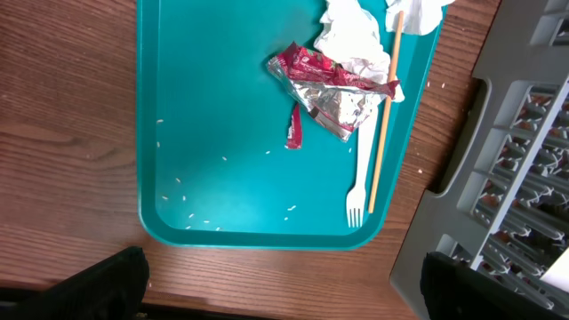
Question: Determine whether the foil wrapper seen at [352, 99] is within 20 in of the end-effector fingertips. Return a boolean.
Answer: true

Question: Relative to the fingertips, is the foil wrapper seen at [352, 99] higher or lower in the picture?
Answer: higher

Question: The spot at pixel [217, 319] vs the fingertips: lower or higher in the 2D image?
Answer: lower

